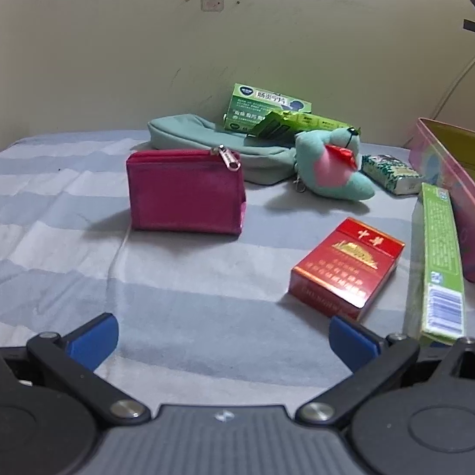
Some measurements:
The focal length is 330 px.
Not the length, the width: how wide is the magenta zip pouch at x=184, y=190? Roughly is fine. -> 7 centimeters
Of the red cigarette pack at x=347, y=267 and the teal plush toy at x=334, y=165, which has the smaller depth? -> the red cigarette pack
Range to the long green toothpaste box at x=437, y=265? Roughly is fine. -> 18 centimeters
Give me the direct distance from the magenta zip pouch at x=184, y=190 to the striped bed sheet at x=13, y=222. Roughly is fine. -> 19 centimeters
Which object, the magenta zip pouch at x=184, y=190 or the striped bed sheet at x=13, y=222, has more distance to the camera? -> the striped bed sheet
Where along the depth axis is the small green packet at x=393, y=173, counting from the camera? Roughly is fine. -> 32 centimeters
